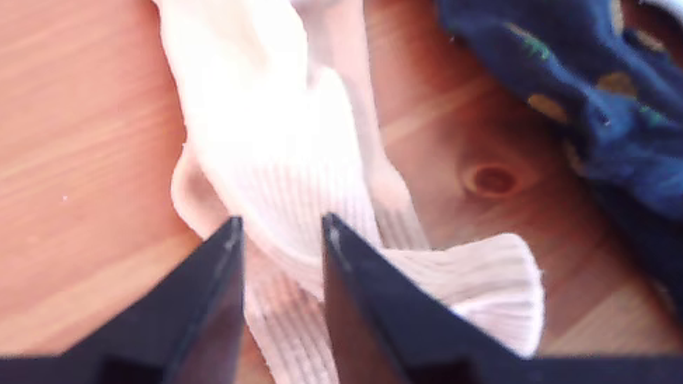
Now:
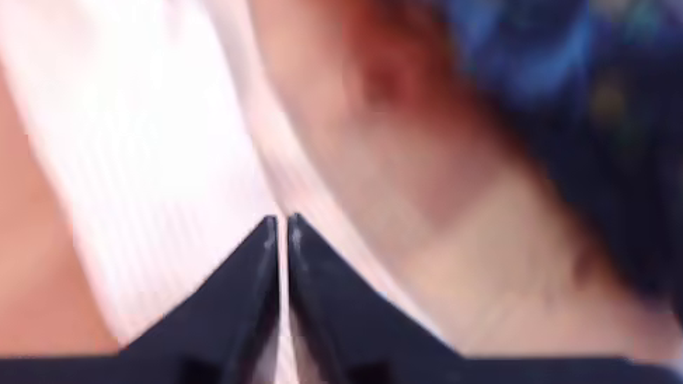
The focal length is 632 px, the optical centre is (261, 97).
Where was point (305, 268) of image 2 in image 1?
on the gripper
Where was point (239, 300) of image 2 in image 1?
on the gripper
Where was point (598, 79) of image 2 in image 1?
out of view
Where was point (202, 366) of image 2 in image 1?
on the gripper
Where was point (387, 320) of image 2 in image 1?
on the gripper
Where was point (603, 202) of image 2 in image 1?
out of view
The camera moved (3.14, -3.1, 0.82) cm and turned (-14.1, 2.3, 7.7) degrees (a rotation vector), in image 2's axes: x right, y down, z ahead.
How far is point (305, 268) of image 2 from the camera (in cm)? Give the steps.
Same point in image 1: it moves with the camera, so can't triangulate
Estimated depth ≈ 10.5 cm
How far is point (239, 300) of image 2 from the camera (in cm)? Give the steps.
Same point in image 1: it moves with the camera, so can't triangulate
Estimated depth ≈ 9.4 cm
